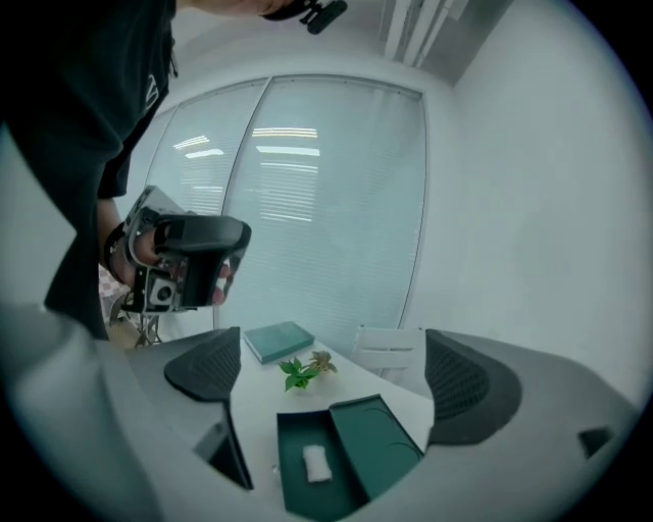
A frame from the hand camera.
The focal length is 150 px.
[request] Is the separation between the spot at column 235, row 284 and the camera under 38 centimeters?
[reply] no
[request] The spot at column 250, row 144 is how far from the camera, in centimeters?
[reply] ~77.7 centimeters
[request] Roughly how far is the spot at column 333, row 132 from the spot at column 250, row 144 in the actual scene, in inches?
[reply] ~20.3 inches
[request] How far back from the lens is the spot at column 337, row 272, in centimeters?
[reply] ~76.6 centimeters
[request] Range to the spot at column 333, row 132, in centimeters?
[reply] ~74.4 centimeters
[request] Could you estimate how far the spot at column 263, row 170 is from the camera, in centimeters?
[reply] ~77.7 centimeters
